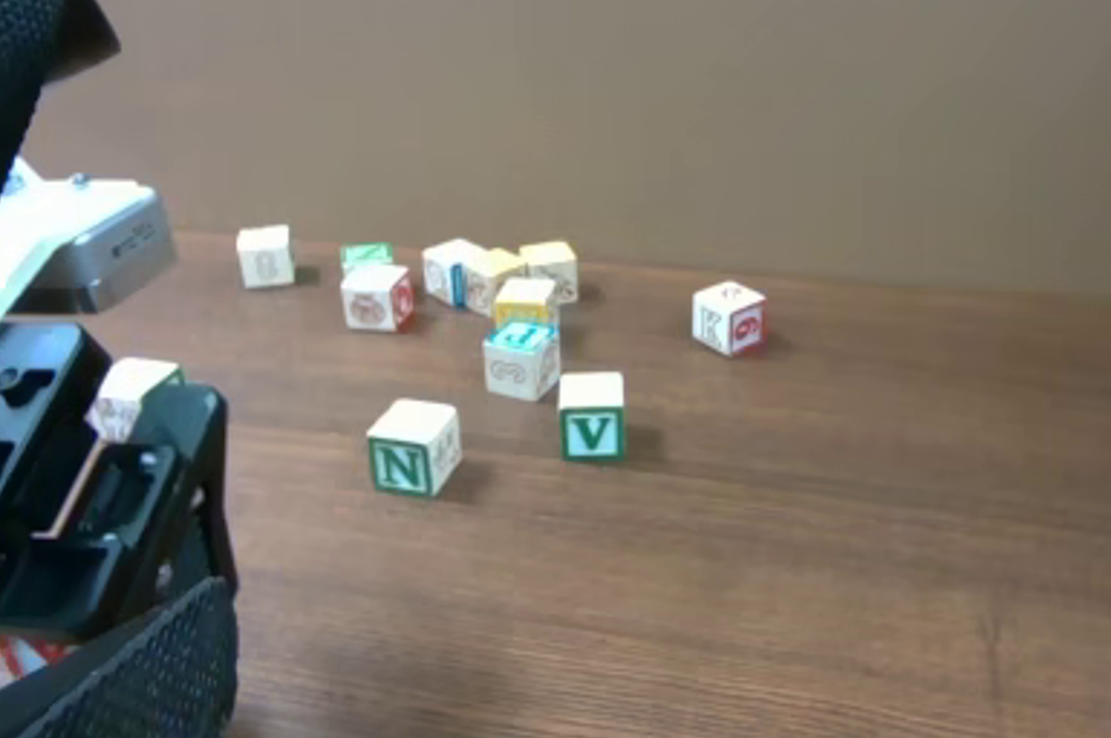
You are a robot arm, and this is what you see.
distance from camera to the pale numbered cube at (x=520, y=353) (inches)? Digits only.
18.8
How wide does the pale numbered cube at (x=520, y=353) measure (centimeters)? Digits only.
3.7
